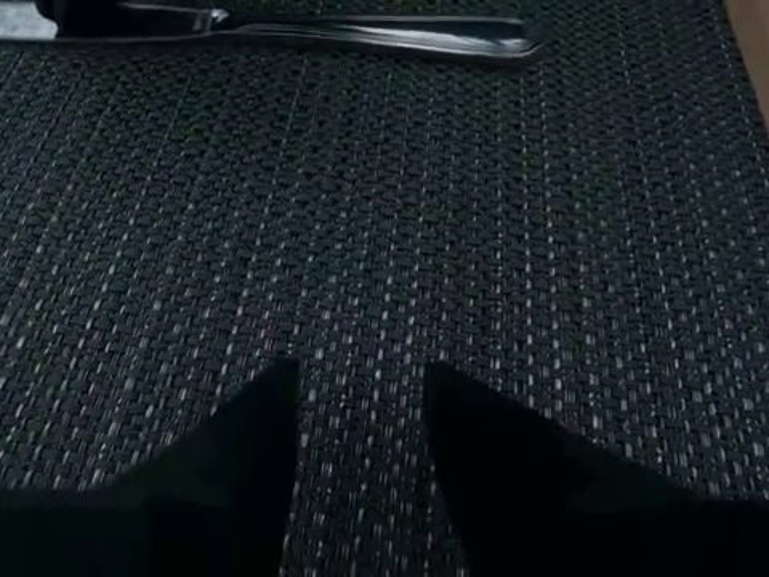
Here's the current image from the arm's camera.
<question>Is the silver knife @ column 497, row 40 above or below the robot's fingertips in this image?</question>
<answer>above</answer>
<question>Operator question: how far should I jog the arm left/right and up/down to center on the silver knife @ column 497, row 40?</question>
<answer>right 5.5 centimetres; up 7.7 centimetres</answer>
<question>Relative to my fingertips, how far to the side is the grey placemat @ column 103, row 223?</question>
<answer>left 6.8 centimetres</answer>
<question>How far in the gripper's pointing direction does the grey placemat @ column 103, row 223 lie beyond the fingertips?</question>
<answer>4.5 centimetres</answer>
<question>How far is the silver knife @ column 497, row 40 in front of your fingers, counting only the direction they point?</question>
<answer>10.6 centimetres</answer>
